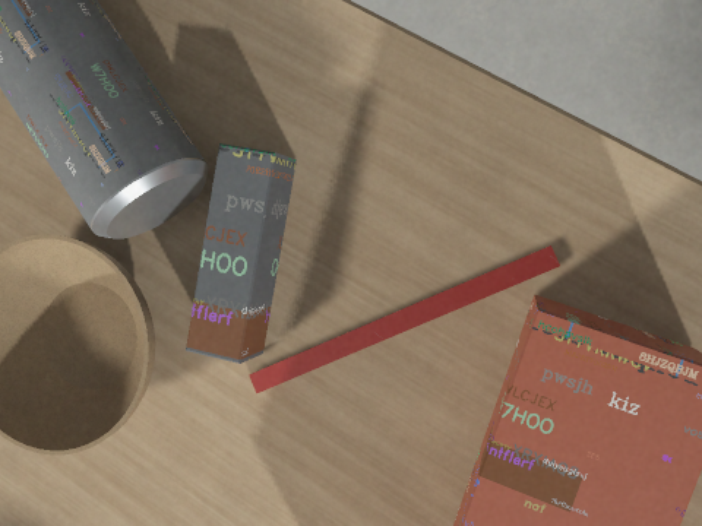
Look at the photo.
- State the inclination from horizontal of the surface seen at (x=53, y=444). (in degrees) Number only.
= 73
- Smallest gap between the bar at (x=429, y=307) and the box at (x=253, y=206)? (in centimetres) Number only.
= 0.6
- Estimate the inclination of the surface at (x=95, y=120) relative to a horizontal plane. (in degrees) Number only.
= 20
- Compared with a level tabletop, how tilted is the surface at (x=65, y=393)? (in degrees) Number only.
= 38
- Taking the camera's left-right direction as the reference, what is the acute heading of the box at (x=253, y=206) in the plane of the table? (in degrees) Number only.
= 80
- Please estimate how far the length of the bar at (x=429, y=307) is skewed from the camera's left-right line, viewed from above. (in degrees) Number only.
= 24
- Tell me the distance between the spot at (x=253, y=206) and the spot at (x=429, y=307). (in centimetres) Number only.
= 8.1
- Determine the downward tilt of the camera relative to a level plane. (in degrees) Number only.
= 76
